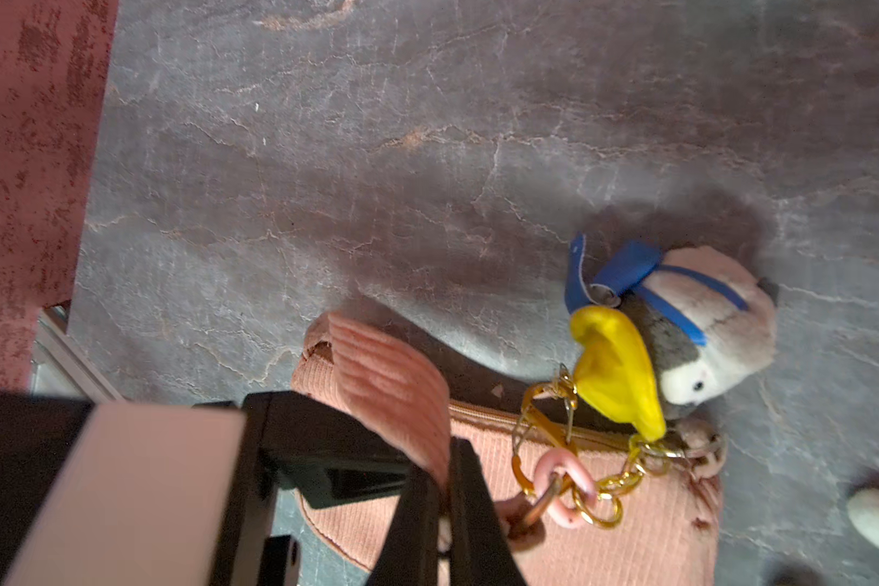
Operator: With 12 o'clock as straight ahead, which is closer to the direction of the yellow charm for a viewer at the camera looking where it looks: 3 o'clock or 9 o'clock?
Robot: 3 o'clock
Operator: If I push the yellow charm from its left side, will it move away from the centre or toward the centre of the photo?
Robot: away from the centre
